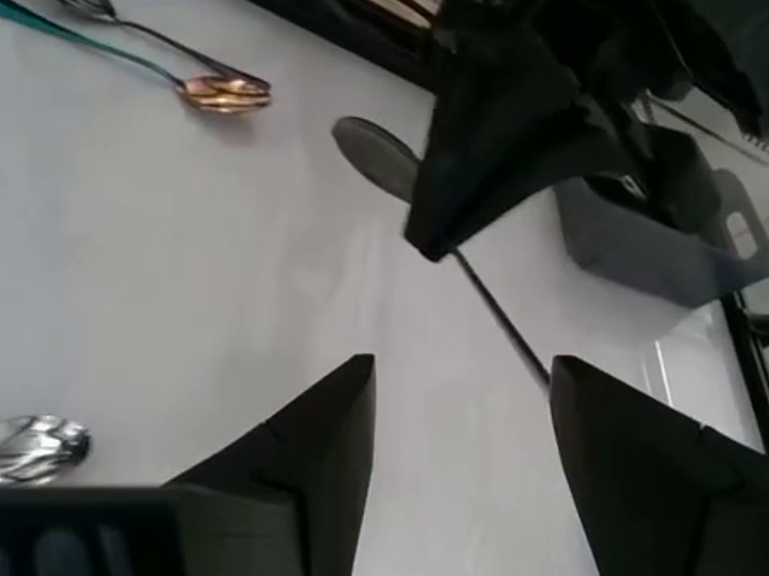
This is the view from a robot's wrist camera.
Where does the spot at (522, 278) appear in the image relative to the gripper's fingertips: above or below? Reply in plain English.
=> The spot at (522, 278) appears above the gripper's fingertips in the image.
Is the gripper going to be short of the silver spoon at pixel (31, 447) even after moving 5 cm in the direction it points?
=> Yes
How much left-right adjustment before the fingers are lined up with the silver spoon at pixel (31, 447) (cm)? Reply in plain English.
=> It's 17.2 cm to the left.
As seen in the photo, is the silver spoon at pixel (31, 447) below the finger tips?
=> Yes.
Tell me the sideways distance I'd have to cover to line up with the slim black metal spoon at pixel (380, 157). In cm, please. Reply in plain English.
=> Estimate: 3.9 cm to the left.
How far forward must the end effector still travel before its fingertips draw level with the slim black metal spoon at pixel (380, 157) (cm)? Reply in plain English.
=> Around 38.3 cm forward.
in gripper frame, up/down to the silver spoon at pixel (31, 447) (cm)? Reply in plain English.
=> Nudge it 9.1 cm down.
